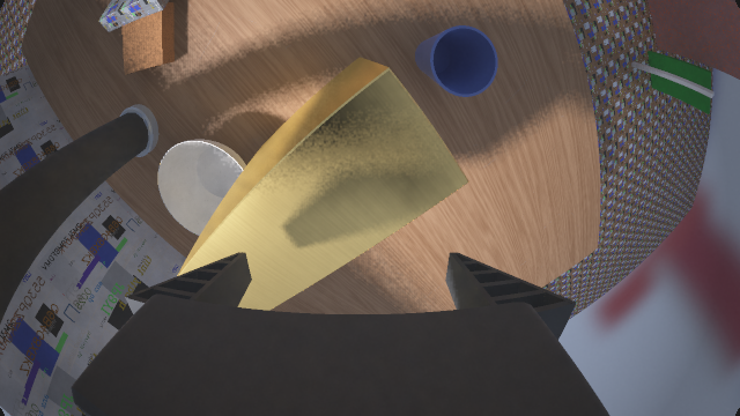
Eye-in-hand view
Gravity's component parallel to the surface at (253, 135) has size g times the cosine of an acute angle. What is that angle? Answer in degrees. Around 90 degrees
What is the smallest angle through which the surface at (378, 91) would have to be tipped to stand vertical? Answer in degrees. Around 90 degrees
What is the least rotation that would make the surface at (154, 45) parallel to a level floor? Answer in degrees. Around 0 degrees
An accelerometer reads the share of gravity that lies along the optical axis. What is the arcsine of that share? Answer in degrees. Around 56 degrees
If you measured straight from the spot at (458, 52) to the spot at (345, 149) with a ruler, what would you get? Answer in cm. Around 27.5 cm
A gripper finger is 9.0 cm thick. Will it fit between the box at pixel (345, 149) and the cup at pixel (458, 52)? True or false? False
